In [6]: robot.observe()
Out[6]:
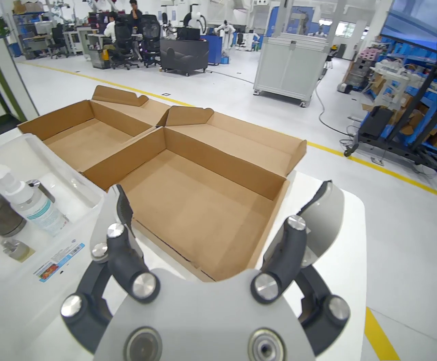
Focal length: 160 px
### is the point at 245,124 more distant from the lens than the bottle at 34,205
yes

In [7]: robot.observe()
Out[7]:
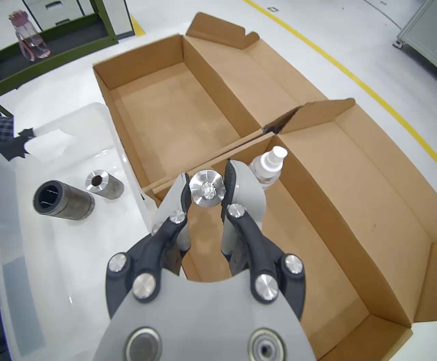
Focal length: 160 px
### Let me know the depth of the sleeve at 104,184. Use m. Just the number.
0.25

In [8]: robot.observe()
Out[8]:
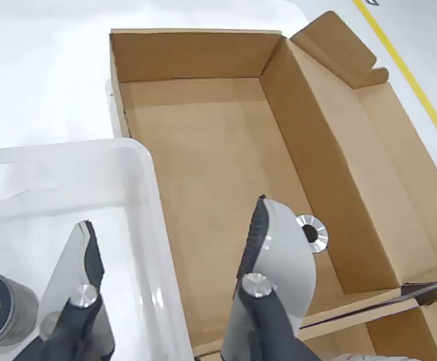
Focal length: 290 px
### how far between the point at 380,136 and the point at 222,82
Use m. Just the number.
0.27

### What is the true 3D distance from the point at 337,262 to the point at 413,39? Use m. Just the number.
2.45

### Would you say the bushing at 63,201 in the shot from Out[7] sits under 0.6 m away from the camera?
yes

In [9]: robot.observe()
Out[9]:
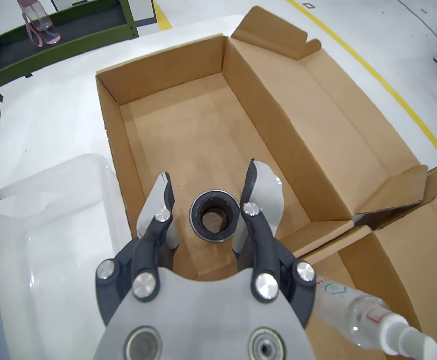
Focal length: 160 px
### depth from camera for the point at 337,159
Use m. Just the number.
0.19

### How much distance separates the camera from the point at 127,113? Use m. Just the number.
0.28

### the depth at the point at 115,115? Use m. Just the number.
0.25

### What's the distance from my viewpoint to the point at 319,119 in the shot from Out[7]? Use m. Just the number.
0.30

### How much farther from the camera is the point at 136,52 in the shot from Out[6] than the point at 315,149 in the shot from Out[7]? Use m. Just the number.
3.69

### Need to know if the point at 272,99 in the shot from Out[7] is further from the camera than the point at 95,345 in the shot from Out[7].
yes

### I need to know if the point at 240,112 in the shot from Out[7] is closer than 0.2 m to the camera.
no

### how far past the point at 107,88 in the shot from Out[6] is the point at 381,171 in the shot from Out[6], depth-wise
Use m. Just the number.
0.99

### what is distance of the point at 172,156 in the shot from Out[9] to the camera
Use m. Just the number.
0.25

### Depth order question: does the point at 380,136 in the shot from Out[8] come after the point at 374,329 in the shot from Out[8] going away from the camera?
yes

